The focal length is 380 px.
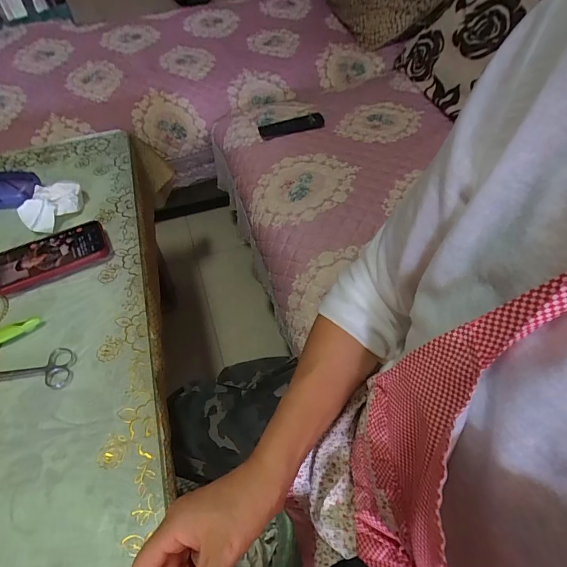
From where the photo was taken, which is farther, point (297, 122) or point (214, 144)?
point (214, 144)

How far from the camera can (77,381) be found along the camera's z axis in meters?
0.444

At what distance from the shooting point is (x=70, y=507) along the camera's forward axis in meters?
0.358

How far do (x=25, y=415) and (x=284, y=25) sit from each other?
1472mm

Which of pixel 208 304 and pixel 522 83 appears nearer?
pixel 522 83

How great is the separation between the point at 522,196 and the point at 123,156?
0.701m

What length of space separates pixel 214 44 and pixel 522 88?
1305 millimetres

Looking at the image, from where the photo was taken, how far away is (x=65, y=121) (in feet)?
3.328

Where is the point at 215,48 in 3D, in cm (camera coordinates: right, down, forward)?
(-21.8, -73.5, 123.8)

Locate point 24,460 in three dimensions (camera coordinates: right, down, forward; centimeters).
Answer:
(-28.1, 19.3, 38.5)

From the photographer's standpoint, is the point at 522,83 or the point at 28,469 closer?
the point at 522,83

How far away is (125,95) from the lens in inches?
42.37

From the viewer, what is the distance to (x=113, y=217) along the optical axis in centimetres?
62.8

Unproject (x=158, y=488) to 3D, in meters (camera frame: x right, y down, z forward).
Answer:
(-0.129, 0.212, 0.370)

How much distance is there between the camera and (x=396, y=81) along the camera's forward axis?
115.4 centimetres

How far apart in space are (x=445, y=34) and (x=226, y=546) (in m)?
1.262

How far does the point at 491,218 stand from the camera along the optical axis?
0.701 feet

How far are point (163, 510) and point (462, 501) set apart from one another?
28.2cm

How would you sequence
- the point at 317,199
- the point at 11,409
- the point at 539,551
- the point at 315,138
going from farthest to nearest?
the point at 315,138, the point at 317,199, the point at 11,409, the point at 539,551

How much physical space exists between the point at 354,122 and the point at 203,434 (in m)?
0.825

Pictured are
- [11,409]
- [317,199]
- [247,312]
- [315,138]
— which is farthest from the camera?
[247,312]

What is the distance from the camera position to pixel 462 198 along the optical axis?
224mm

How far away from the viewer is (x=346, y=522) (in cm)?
39.6
